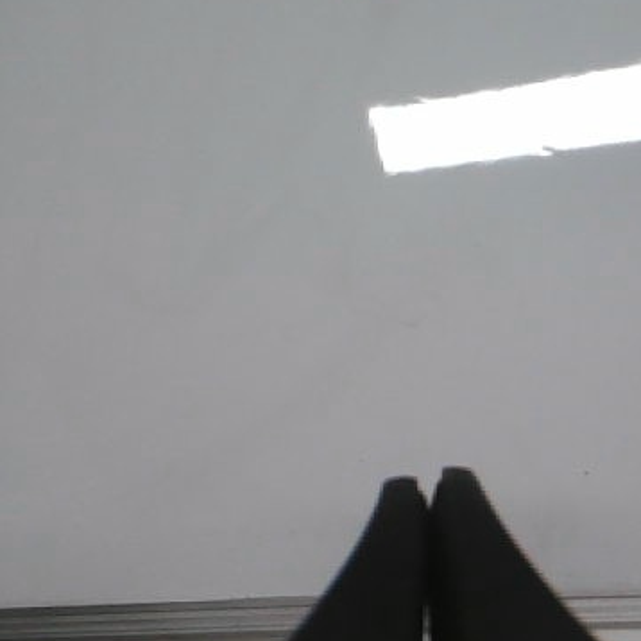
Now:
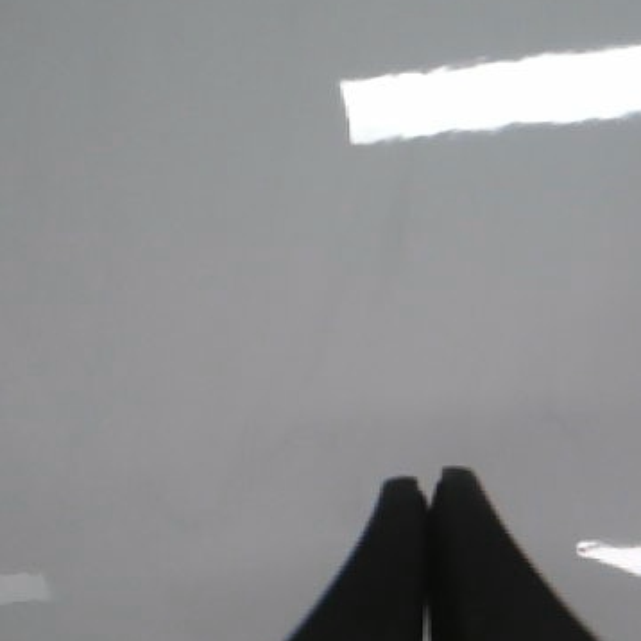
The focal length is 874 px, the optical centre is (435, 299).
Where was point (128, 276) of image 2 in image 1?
[104, 68]
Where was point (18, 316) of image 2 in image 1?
out of view
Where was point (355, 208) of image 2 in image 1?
out of view
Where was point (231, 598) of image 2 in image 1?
[210, 384]
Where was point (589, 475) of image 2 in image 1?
[605, 232]
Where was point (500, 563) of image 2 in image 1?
on the gripper
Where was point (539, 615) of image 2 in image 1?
on the gripper
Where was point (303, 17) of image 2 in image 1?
out of view
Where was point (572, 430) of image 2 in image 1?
[583, 187]
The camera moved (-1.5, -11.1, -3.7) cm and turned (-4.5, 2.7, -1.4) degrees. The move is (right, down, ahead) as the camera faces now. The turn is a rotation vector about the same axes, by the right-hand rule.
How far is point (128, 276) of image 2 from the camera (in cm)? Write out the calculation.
In image 1: (104, 68)
Lens distortion: small
Corrected for the turn = (104, 68) rotated by (4.5, -2.7, 1.4) degrees = (54, -21)
Shift in y = -21 - 276 = -297 px
Pixels from centre = -21 - 299 = -320 px
Depth = (focal length · move down - pixels from centre · move ahead) / shift = (874 · (-11.1) - (-320) · (-3.7)) / (-297) = (-9701.4 - 1184) / (-297) = -10885.4 / (-297) = 36.7 cm
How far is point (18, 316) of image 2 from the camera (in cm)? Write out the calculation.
In image 1: out of view, so can't triangulate
Estimated depth ≈ 37.1 cm
